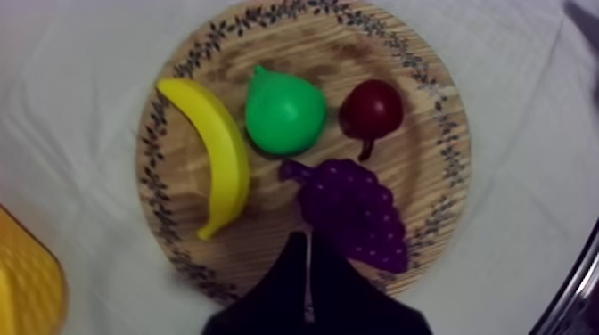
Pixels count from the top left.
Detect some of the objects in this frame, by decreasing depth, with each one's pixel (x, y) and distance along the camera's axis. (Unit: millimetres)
1. round wooden plate: [336, 45]; 314 mm
2. yellow toy banana: [225, 144]; 287 mm
3. red toy cherry: [374, 109]; 271 mm
4. yellow plastic basket: [33, 290]; 271 mm
5. purple toy grapes: [344, 201]; 267 mm
6. green toy pear: [286, 113]; 261 mm

